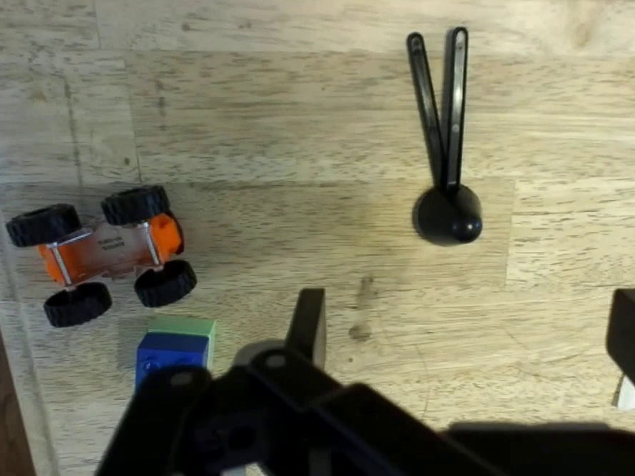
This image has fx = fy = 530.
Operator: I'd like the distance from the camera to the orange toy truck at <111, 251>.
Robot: 25.7cm
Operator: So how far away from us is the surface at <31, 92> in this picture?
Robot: 26.8cm
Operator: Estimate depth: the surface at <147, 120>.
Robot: 27.1cm
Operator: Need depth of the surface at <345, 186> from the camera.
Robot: 28.2cm
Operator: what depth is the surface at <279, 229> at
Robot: 28.9cm
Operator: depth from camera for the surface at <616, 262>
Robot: 29.8cm
